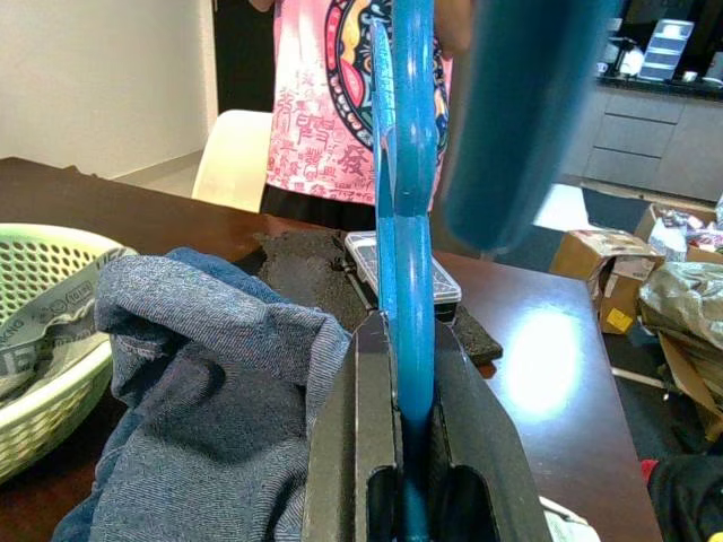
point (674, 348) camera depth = 140.0 centimeters
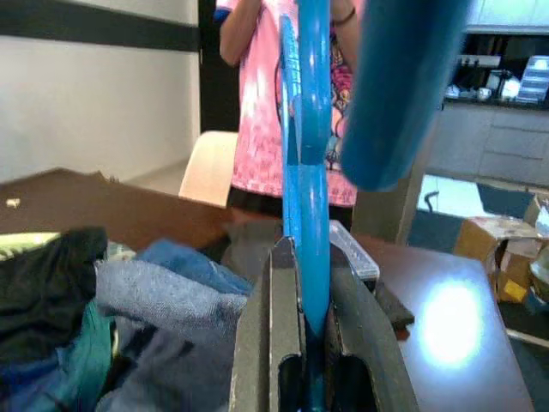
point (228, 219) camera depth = 73.0 centimeters
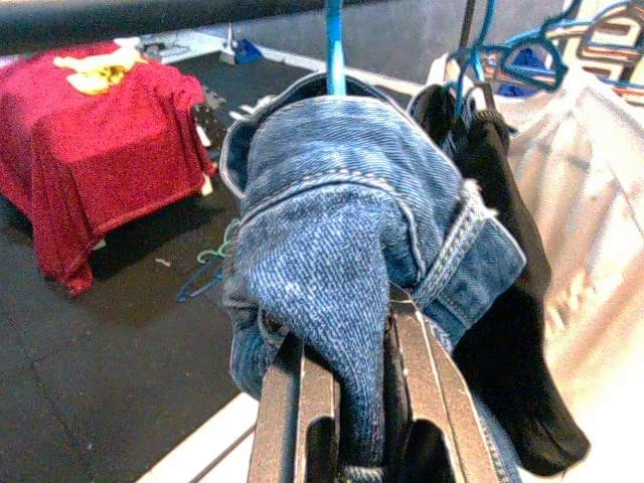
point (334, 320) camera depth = 7.3 centimeters
